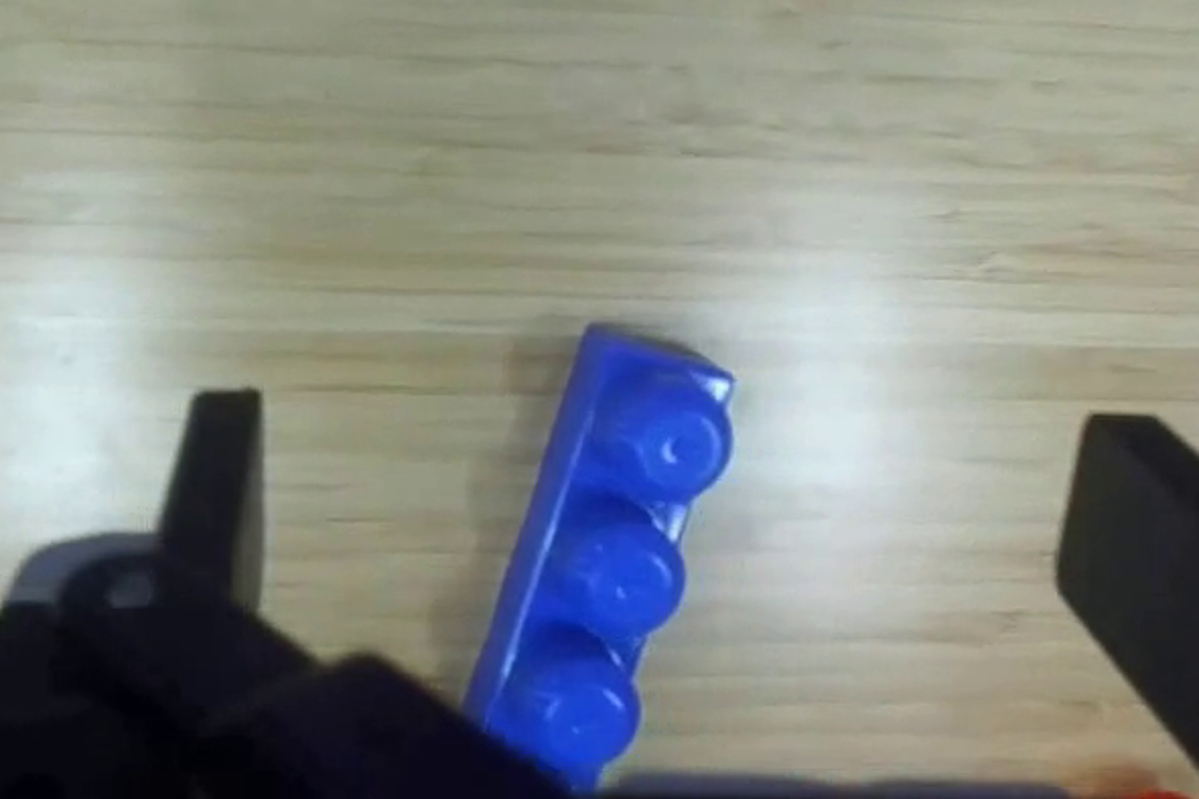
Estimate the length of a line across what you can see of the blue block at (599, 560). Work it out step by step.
Physical span ≈ 3.8 cm
Opposite edges: (521, 534), (682, 588)
Apparent span = √((682 − 521)² + (588 − 534)²) = 170 px
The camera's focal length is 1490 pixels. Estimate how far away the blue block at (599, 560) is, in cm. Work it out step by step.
Depth = focal length × physical span / apparent span = 1490 × 3.8 / 170 = 33.3 cm
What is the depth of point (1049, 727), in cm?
37.5
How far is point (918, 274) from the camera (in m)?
0.353
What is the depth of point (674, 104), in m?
0.339
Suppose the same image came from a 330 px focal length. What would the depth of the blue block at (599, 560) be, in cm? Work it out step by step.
Depth = focal length × physical span / apparent span = 330 × 3.8 / 170 = 7.4 cm
